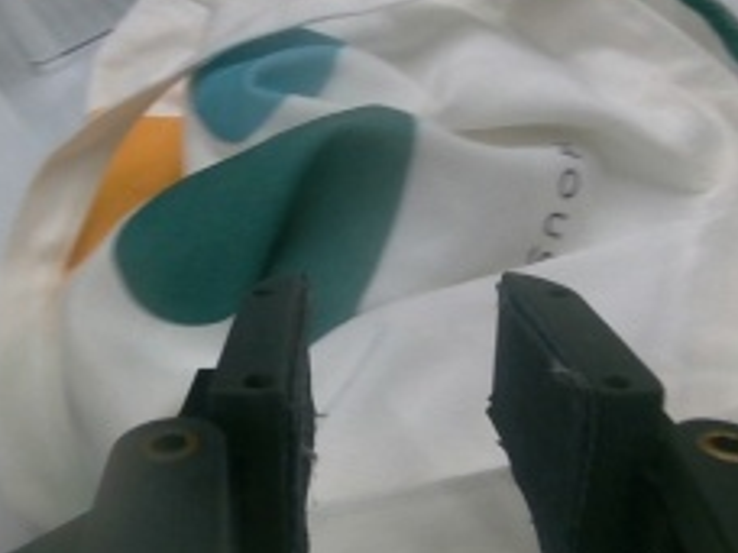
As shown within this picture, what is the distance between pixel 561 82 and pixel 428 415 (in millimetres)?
104

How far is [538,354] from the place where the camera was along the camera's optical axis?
0.278ft

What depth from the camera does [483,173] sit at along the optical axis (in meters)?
0.184

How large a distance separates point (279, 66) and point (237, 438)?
0.507 feet

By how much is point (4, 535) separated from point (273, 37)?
0.171m

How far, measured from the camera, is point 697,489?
0.063m

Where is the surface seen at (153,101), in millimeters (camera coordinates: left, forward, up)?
(77, 249, 62)

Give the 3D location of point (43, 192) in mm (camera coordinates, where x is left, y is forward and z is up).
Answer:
(115, 244, 30)

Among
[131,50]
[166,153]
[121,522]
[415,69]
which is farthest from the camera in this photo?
[131,50]

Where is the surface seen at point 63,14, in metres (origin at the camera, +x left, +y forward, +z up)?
(0.158, 0.356, 0.135)

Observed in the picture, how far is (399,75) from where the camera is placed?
207mm

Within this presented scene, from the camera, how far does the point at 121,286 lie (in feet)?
0.621

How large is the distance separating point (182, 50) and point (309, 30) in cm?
11.6

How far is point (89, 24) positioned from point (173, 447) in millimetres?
337

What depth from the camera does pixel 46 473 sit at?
0.205 m

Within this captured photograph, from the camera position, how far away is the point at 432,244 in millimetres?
184

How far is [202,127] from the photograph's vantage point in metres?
0.210

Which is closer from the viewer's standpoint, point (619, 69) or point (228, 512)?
point (228, 512)

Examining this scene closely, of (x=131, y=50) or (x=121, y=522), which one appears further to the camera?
(x=131, y=50)

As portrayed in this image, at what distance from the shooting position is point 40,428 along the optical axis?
0.676 feet

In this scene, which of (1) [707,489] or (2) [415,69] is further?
(2) [415,69]

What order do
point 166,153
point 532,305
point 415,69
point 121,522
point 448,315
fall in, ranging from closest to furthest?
point 121,522 → point 532,305 → point 448,315 → point 415,69 → point 166,153
